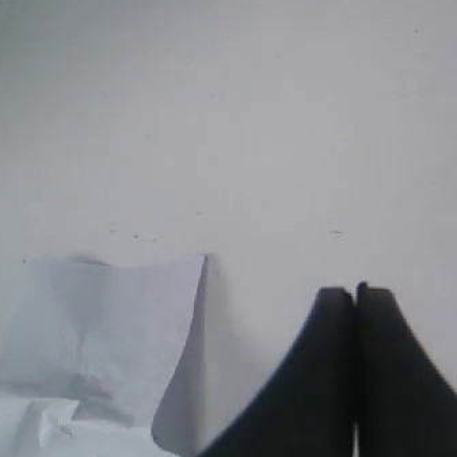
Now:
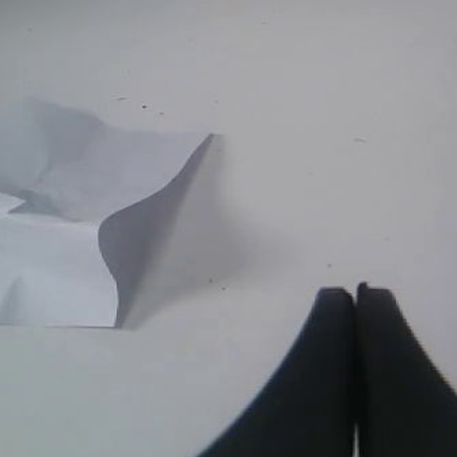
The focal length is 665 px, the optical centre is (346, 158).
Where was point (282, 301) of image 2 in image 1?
hidden
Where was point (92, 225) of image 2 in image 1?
[146, 426]
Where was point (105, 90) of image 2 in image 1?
[96, 224]
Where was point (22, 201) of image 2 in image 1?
[77, 402]
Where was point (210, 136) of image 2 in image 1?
[205, 260]
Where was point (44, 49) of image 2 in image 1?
[23, 184]
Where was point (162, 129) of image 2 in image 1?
[161, 263]
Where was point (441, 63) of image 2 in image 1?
[393, 114]
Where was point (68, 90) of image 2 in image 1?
[63, 232]
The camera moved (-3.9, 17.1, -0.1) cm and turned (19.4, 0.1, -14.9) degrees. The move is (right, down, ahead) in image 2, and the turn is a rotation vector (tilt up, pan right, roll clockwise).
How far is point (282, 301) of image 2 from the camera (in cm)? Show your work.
Match in image 1: hidden, so can't triangulate
Depth by eye: about 27.3 cm
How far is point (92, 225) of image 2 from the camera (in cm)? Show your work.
Match in image 1: (146, 426)
Lens distortion: small
Corrected for the turn = (146, 426) rotated by (-19.4, -0.1, 14.9) degrees = (-7, 658)
Shift in y = 658 - 225 = 433 px
Pixels from centre = 658 - 158 = 500 px
Depth = (focal length * move down - pixels from centre * move ahead) / shift = (665 * 17.1 - 500 * (-0.1)) / 433 = (11371.5 - (-50)) / 433 = 11421.5 / 433 = 26.4 cm
